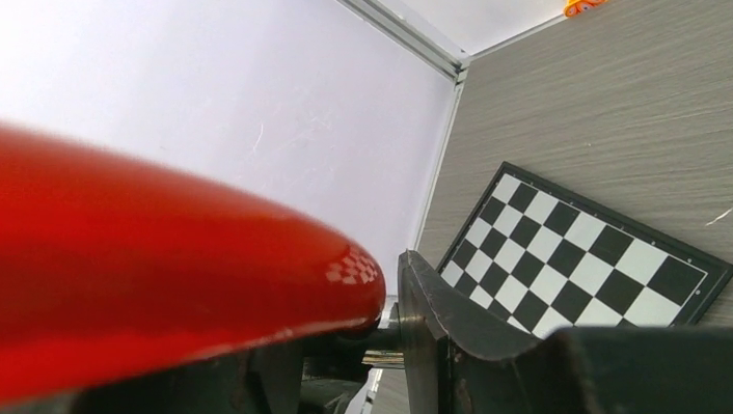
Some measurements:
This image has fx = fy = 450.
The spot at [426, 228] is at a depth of 76 centimetres.
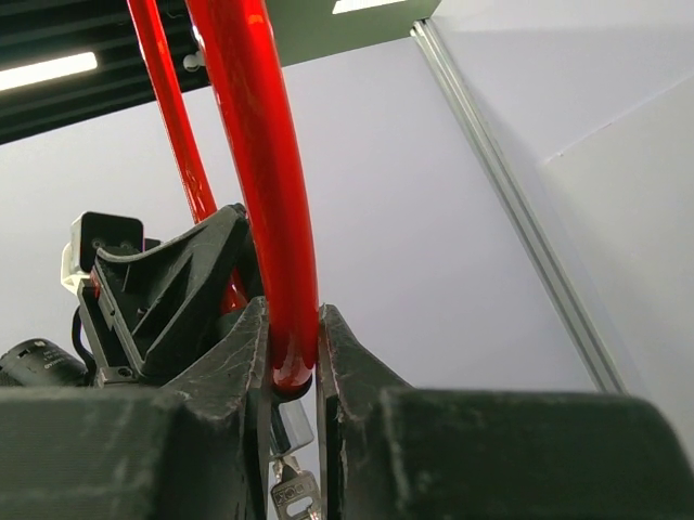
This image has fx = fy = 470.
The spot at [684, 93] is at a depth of 58 centimetres.
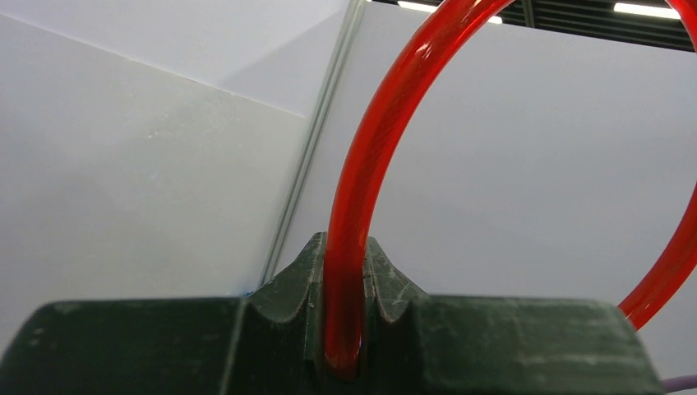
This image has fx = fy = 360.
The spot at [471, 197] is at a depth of 81 centimetres.
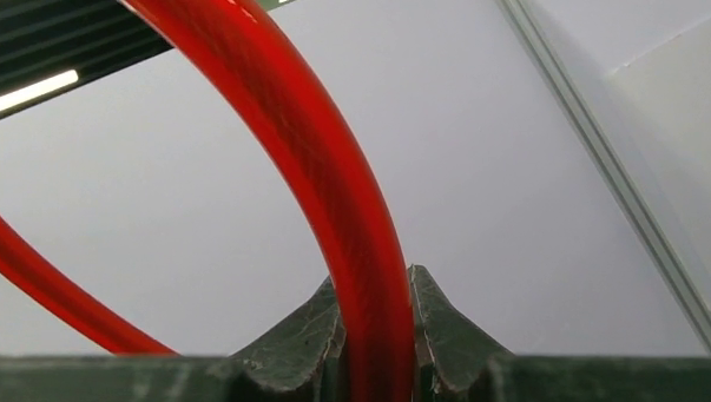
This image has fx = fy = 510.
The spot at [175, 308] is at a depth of 62 centimetres.
